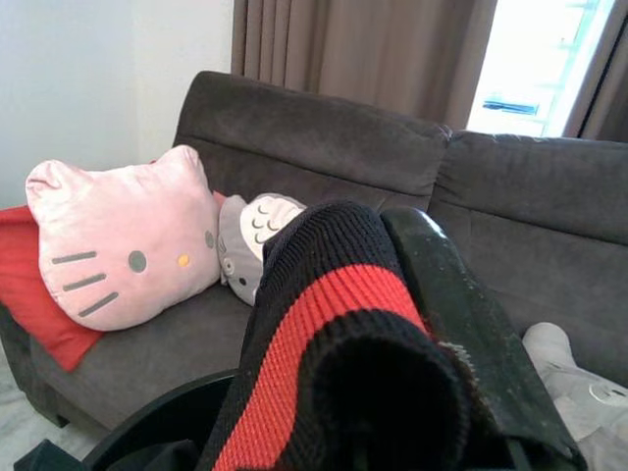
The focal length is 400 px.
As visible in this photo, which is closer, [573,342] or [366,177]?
[573,342]

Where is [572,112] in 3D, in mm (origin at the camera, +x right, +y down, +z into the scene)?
(704, -327, 1088)

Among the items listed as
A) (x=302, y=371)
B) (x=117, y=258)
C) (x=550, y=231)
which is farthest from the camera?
(x=550, y=231)

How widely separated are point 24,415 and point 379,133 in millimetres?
1237

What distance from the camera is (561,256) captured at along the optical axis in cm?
88.0

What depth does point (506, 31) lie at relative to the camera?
1.167 m

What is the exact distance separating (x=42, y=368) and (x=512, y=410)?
1.044 meters

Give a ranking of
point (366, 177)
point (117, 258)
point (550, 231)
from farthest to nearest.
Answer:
point (366, 177) > point (550, 231) > point (117, 258)

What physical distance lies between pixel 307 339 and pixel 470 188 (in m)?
0.972

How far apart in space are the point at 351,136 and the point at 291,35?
22.10 inches

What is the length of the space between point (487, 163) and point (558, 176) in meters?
0.154

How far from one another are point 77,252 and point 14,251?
0.156 m

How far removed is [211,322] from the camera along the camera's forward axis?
0.852m

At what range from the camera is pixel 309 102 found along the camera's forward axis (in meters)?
1.118

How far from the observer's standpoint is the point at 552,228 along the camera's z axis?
0.894 m

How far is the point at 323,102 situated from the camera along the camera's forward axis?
1108mm

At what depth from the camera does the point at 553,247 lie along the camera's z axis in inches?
34.95

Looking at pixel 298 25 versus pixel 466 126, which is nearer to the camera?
pixel 466 126

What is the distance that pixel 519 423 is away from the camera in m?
0.070

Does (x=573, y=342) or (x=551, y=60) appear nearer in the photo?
(x=573, y=342)

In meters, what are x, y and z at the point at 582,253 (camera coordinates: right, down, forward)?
(0.584, 0.048, 0.870)

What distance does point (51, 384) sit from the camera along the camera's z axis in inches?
34.19

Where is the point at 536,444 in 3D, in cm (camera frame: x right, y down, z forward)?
(3.8, 3.6, 6.8)
